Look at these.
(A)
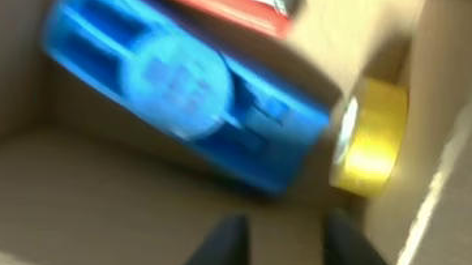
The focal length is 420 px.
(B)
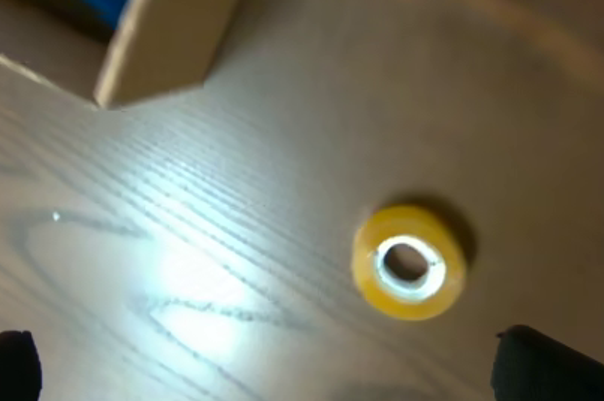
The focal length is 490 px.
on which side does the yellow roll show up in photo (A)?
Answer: right
